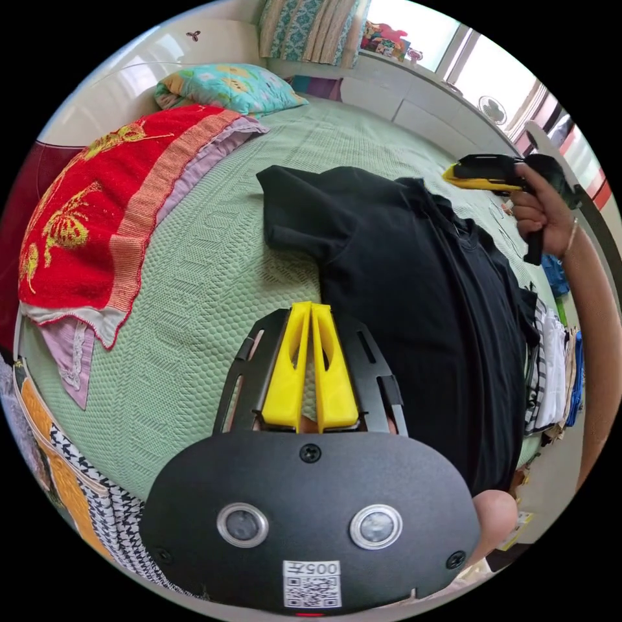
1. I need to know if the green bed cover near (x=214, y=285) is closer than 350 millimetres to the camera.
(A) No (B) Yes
B
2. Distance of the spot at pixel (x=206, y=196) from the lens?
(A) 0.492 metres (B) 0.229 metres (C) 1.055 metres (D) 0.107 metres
B
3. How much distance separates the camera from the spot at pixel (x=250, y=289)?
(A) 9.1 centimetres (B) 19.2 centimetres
B
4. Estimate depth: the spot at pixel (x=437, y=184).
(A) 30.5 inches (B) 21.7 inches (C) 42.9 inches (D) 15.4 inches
D
